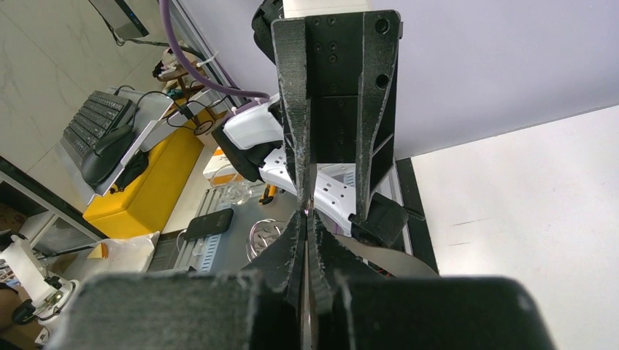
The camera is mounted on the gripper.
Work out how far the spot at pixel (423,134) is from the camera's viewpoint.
73.6 centimetres
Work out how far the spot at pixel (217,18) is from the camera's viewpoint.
59.1 centimetres
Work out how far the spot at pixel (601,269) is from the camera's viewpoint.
43.3 centimetres
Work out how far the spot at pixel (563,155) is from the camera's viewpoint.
57.4 centimetres
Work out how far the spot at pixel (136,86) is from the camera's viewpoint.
276.9 centimetres
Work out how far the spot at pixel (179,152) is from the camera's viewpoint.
257.4 centimetres
